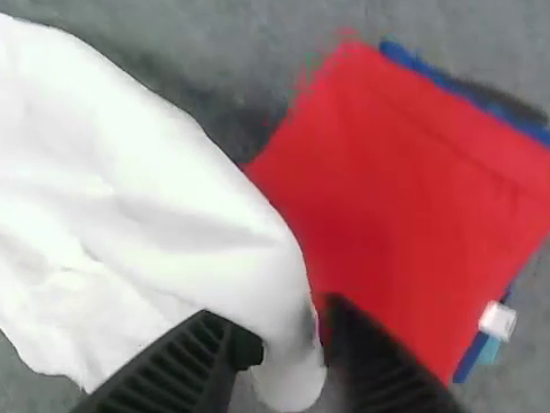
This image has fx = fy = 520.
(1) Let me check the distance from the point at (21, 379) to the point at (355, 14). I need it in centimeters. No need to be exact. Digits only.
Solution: 30
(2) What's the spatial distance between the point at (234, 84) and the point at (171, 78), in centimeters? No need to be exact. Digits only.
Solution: 4
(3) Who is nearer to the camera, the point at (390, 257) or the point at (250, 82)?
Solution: point at (390, 257)
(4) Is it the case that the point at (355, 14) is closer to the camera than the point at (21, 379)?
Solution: nope
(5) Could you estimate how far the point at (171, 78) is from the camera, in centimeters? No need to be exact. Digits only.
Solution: 31
